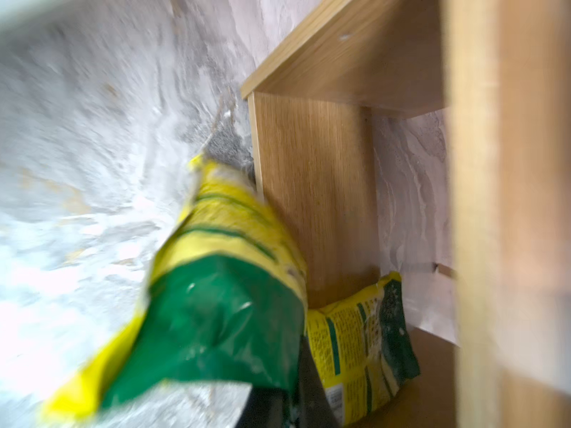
How far from the spot at (298, 178) is the spot at (305, 21) in inches?
About 4.4 in.
How much deeper does the spot at (226, 153) sit in the image than the spot at (281, 383) in inches?
About 5.5 in.
Which is closer: the spot at (305, 21), the spot at (457, 187)?
The spot at (457, 187).
What's the 3D distance the spot at (226, 153) to the spot at (281, 383) in inches?
About 6.8 in.
Which is the far one, the spot at (298, 178) or the spot at (34, 311)?
The spot at (298, 178).
